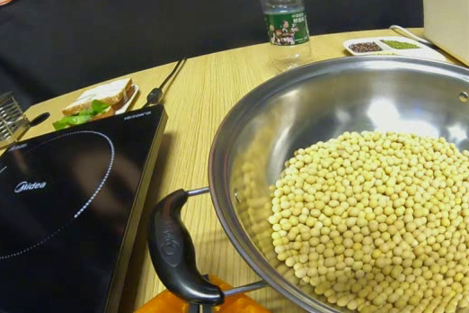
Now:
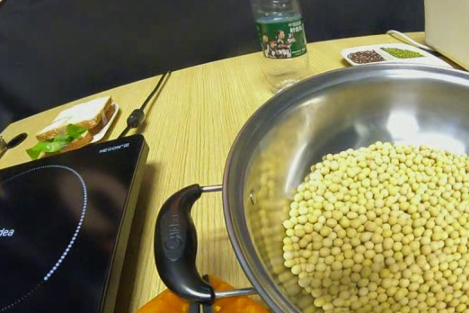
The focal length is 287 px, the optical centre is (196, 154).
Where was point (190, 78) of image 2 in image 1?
[204, 64]
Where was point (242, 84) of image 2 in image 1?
[251, 69]
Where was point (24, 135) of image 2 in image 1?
[47, 114]
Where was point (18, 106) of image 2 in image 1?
[38, 91]
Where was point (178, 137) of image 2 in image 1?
[192, 113]
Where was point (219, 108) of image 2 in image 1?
[230, 89]
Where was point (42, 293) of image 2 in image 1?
[71, 228]
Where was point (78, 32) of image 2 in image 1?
[99, 22]
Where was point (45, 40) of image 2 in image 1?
[67, 28]
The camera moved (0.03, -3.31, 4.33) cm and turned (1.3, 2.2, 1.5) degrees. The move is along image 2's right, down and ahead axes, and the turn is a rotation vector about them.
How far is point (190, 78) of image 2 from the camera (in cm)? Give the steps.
Same point in image 1: (204, 64)
Lens distortion: too large to triangulate
Depth by eye ≈ 54.2 cm
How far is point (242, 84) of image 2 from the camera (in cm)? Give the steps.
Same point in image 1: (251, 69)
Lens distortion: too large to triangulate
Depth by eye ≈ 45.7 cm
